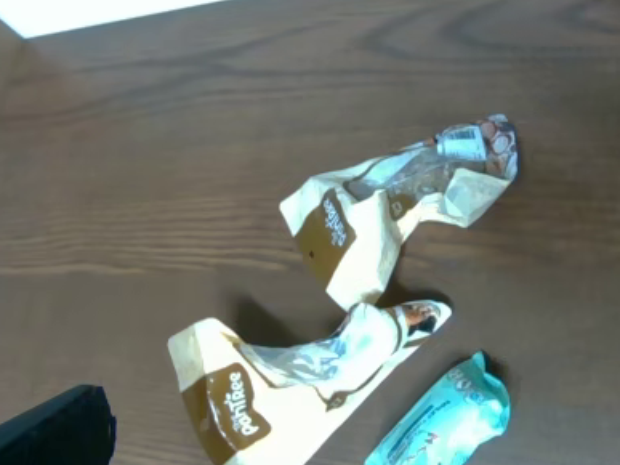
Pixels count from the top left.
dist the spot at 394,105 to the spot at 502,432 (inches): 12.4
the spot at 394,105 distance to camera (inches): 20.2
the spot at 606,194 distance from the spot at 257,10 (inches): 17.5
